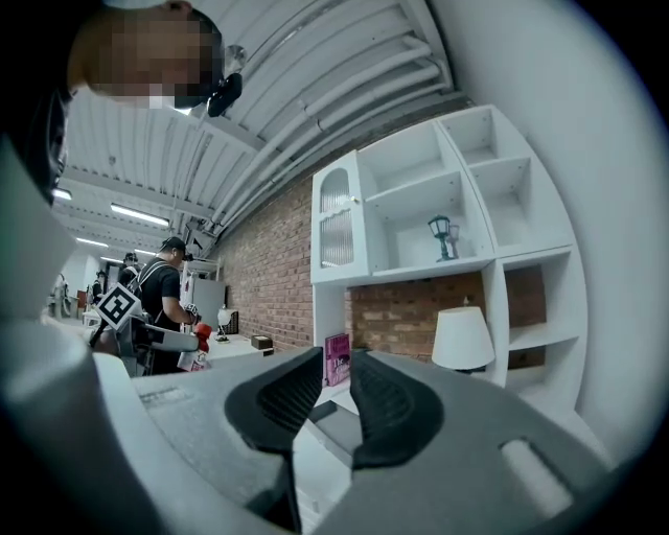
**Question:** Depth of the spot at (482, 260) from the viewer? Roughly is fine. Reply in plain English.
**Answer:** About 36 cm from the camera.

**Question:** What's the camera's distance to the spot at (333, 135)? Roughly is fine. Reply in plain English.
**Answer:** I'd say 114 cm.

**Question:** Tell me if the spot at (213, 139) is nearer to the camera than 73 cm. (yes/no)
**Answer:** No.

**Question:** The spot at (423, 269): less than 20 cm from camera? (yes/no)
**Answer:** No.

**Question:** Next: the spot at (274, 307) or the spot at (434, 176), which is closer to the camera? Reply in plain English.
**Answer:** That would be the spot at (434, 176).

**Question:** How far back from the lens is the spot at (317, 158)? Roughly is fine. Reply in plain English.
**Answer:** That's 143 cm.

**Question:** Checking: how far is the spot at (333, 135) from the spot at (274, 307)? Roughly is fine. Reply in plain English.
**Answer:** It's about 166 cm.

